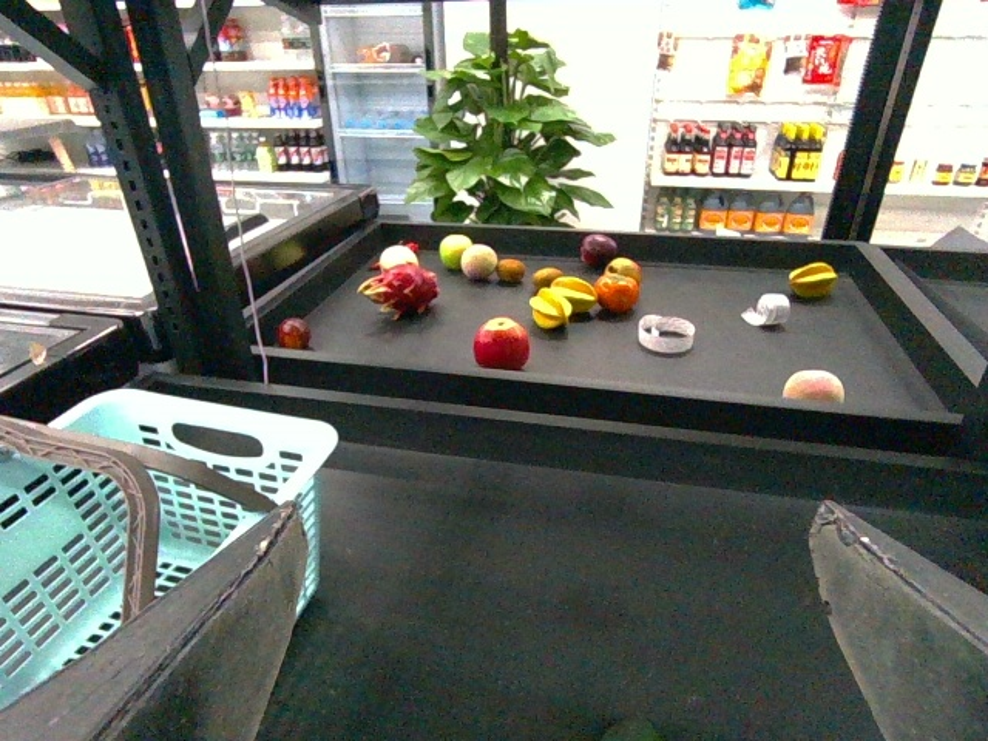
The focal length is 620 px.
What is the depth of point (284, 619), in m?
0.089
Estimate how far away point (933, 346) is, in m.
0.968
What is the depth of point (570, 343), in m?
1.116
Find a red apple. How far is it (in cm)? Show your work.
Position in the image: (499, 340)
Edge pixels: (474, 343), (528, 343)
Span in pixels = 528 - 474 = 54 px
Real span ≈ 9.0 cm
Depth = focal length * real span / span in pixels = 620 * 9.0 / 54 = 103.3 cm
